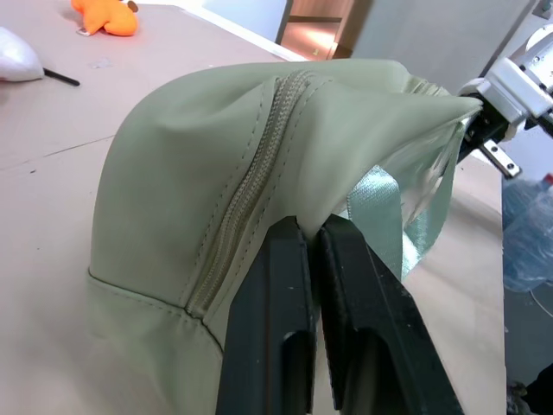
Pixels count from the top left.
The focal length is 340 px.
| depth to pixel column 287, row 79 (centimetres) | 10.7 |
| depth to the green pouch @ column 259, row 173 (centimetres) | 10.6 |
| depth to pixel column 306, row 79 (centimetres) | 10.7 |
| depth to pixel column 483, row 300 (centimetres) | 30.8 |
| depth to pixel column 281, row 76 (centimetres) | 11.1 |
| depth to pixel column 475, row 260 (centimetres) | 35.6 |
